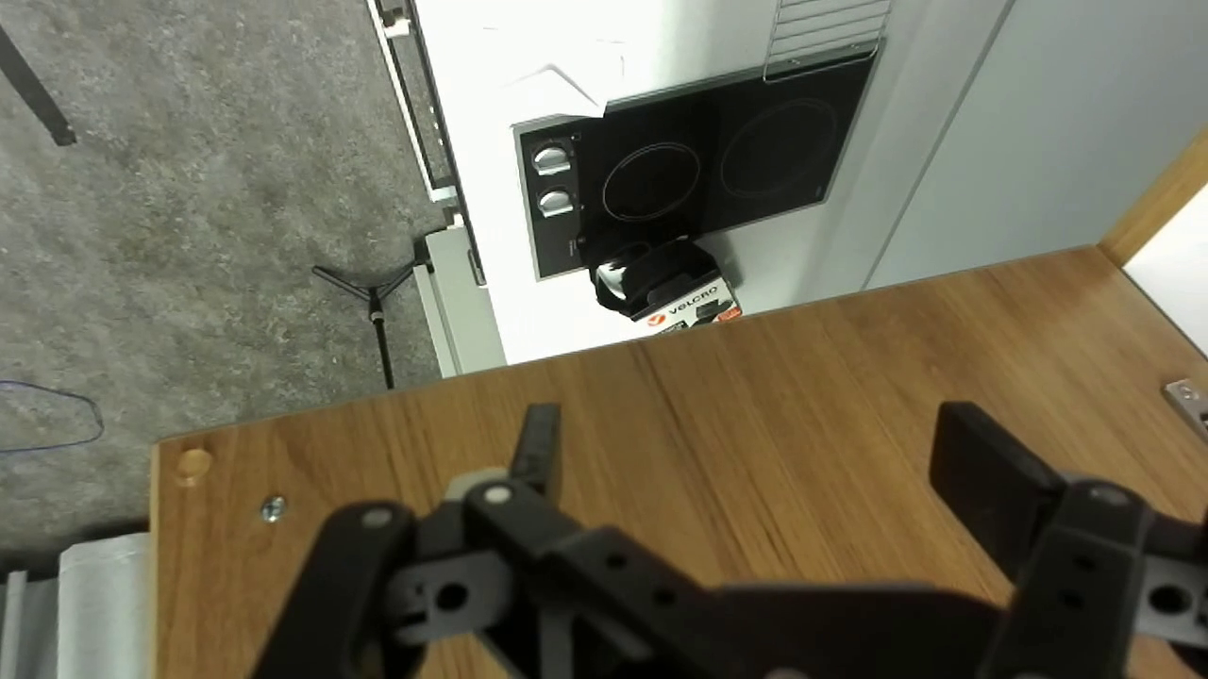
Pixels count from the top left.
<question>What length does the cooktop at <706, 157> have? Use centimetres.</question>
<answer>About 47.6 centimetres, I think.</answer>
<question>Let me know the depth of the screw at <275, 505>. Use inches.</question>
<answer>Around 9.2 inches.</answer>
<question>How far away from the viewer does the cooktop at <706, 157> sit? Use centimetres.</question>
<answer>I'd estimate 94.0 centimetres.</answer>
